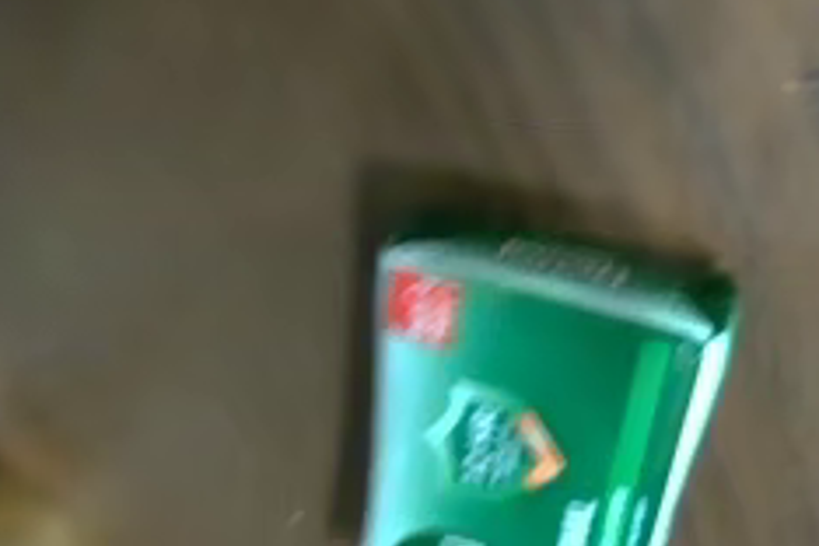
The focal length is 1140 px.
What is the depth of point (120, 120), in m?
0.210
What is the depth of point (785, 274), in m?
0.190
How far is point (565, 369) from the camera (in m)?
0.177
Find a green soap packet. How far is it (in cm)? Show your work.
Pixel: (551, 337)
Opposite edges: (376, 432), (676, 500)
Span in the image = √((676 - 376)² + (500 - 432)²) = 308 px
Physical span ≈ 5.1 cm
Depth = focal length × physical span / span in the image = 1140 × 5.1 / 308 = 18.9 cm
